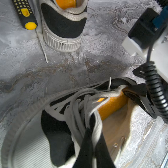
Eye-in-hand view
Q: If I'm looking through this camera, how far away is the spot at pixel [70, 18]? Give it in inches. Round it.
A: 5 in
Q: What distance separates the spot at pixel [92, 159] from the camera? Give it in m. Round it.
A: 0.07 m
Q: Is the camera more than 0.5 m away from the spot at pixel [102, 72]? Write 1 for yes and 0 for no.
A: 0
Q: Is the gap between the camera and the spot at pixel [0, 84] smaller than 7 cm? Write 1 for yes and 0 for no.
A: 0
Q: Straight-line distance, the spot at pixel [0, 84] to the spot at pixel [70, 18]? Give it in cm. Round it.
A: 15 cm
